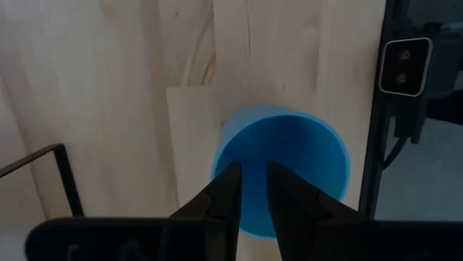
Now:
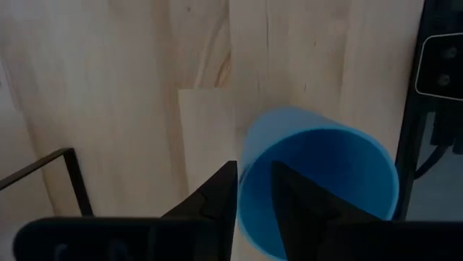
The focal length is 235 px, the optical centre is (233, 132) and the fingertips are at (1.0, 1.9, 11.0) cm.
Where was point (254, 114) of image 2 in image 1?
[236, 111]
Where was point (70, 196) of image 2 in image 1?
[60, 193]
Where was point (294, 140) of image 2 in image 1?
[266, 128]
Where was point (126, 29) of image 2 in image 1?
[118, 30]
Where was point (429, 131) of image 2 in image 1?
[392, 126]
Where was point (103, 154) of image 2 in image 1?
[93, 150]
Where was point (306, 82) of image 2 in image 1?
[284, 83]
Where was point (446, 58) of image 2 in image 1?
[402, 59]
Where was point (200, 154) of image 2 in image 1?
[186, 149]
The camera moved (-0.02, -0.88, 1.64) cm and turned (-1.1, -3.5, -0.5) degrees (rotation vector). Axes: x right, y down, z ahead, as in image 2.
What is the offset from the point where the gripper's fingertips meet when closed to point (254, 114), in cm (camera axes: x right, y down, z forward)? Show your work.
Match in image 1: (236, 111)
Lens distortion: small
With the camera's turn undone = (236, 111) rotated by (1.1, 3.5, 0.5) degrees = (251, 106)
Shift in y = 106 - 114 = -8 px, too small to triangulate
Estimated depth ≈ 21.3 cm
Right of the camera = (x - centre x) × depth / focal length = (254 - 233) × 21.3 / 235 = 1.9 cm
Down from the camera = (y - centre y) × depth / focal length = (114 - 132) × 21.3 / 235 = -1.6 cm
Offset = (right, down, depth) - fingertips = (1.9, -1.6, 21.3) - (1.0, 1.9, 11.0) = (0.9, -3.5, 10.3) cm
Between the fingers? no
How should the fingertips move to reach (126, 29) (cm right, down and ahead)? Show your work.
Match in image 1: (118, 30)
Lens distortion: small
With the camera's turn undone = (118, 30) rotated by (1.1, 3.5, 0.5) degrees = (135, 27)
Shift in x = 135 - 126 = 9 px, too small to triangulate
Estimated depth ≈ 18.9 cm
Right of the camera = (x - centre x) × depth / focal length = (126 - 233) × 18.9 / 235 = -8.6 cm
Down from the camera = (y - centre y) × depth / focal length = (29 - 132) × 18.9 / 235 = -8.3 cm
Offset = (right, down, depth) - fingertips = (-8.6, -8.3, 18.9) - (1.0, 1.9, 11.0) = (-9.6, -10.2, 7.9) cm
Between the fingers? no
